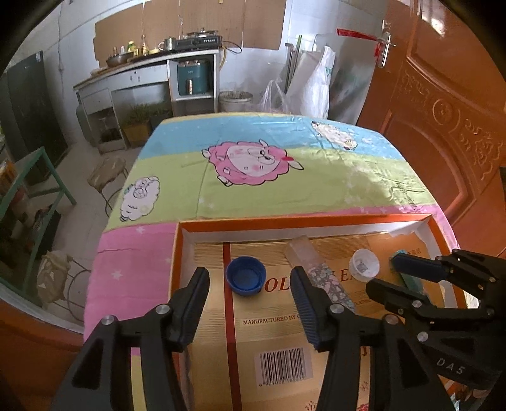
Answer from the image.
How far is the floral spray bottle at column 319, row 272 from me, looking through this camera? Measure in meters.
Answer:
About 0.137 meters.
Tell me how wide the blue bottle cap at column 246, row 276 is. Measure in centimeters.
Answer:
roughly 3.1 centimeters
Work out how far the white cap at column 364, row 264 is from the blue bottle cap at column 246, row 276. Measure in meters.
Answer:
Close to 0.108 meters.
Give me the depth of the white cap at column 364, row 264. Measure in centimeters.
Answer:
Approximately 15.3 centimeters.
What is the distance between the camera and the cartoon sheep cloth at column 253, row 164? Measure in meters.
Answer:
0.247 meters from the camera.
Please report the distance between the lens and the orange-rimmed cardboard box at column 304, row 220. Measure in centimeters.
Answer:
It's about 15.7 centimeters away.
